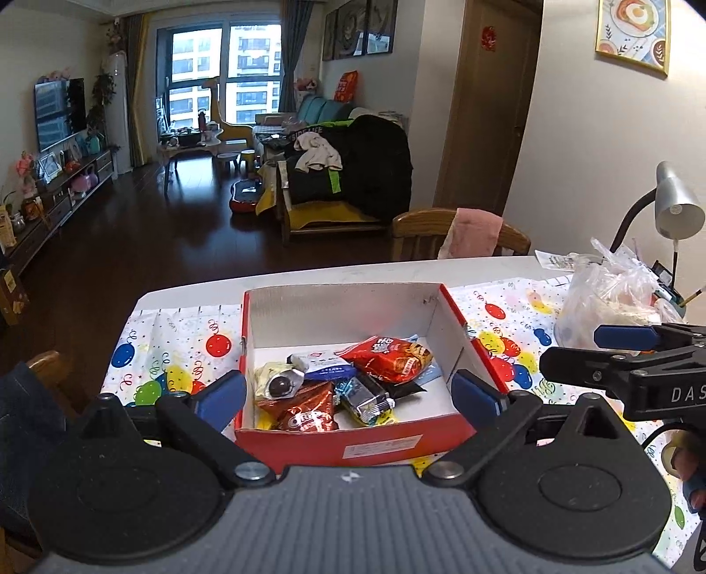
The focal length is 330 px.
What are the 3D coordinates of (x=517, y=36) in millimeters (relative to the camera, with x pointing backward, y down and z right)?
(-1720, -2003, 1304)

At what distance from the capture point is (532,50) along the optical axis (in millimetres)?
1755

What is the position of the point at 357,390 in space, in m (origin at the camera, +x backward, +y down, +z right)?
(-0.389, 0.116, 0.010)

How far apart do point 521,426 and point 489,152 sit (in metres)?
2.715

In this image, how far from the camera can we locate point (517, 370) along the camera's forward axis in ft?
1.569

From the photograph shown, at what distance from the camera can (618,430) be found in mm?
63

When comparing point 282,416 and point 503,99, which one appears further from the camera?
point 503,99

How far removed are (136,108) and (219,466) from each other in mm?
4995

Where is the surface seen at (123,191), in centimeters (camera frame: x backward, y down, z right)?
(-298.3, -117.1, -257.4)

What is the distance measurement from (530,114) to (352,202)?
4.017 ft

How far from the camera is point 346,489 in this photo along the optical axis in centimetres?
5.5

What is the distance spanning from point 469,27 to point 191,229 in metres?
2.548

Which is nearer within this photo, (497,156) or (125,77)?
(497,156)

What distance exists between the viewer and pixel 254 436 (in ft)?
0.851

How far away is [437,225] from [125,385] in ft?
2.857

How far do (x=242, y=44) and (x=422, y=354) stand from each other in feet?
16.329

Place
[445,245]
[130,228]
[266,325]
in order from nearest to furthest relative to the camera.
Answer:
[266,325]
[445,245]
[130,228]

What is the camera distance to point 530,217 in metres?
1.185

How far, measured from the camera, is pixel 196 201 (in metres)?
2.766

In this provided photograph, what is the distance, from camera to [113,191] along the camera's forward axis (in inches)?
117.40

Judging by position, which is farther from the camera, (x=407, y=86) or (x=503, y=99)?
(x=503, y=99)

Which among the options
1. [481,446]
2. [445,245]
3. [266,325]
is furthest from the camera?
[445,245]

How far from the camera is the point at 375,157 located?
1.890 metres
